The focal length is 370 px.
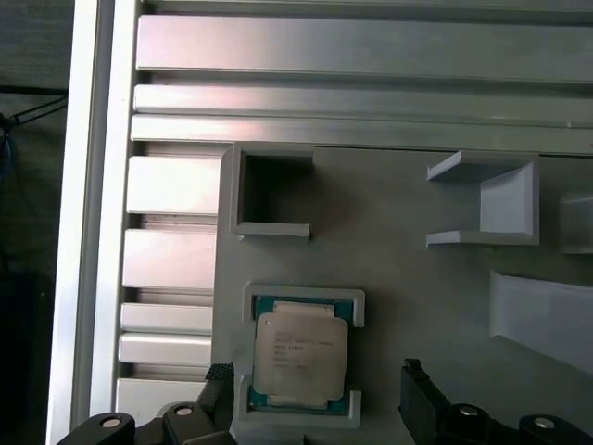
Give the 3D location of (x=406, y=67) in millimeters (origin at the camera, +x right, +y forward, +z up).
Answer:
(61, 199, 87)

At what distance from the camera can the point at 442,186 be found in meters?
0.19

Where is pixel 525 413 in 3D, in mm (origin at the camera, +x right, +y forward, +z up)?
(116, 183, -94)

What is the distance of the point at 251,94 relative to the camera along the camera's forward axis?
20.2cm

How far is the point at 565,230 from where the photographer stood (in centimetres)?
18.5

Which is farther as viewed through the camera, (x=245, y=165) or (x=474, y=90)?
(x=474, y=90)

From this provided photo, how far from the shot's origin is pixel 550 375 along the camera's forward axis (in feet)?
0.60

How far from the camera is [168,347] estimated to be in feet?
0.64

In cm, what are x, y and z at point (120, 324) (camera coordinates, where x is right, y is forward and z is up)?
(-9.4, 19.7, -5.3)

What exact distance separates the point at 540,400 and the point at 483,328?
45mm

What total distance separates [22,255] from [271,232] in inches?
47.96

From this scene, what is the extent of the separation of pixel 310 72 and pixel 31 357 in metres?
1.24

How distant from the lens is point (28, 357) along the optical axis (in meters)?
1.04

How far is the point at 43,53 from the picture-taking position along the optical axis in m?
1.11

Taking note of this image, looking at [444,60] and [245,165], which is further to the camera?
[444,60]

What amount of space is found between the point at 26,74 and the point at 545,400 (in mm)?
1431

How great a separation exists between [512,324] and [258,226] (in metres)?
0.13

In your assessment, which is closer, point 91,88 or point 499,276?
point 499,276

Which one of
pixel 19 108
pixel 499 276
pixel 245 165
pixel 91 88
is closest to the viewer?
pixel 245 165

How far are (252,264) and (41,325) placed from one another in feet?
3.78

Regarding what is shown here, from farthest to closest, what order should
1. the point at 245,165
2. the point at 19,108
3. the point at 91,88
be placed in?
the point at 19,108 → the point at 91,88 → the point at 245,165

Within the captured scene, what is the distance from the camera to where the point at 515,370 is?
0.18 meters

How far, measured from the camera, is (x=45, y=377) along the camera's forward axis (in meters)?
1.05
